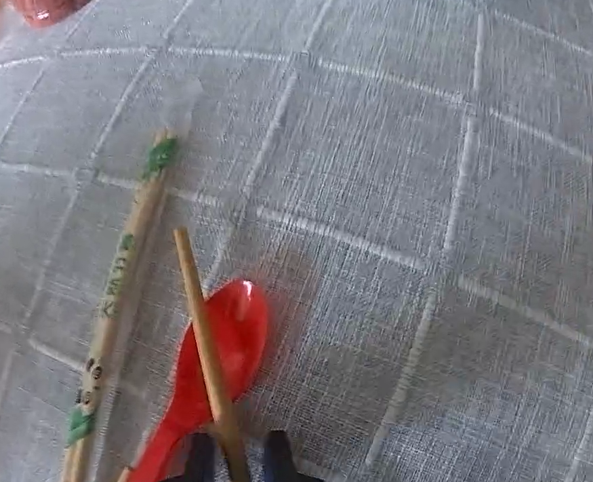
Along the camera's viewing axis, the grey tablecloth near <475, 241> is 13 cm out.
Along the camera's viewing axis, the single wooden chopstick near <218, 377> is 11 cm out.
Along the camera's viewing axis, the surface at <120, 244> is 14 cm out.
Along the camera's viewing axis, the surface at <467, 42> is 16 cm out.
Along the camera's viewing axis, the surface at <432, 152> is 14 cm out.
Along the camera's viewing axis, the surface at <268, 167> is 15 cm out.
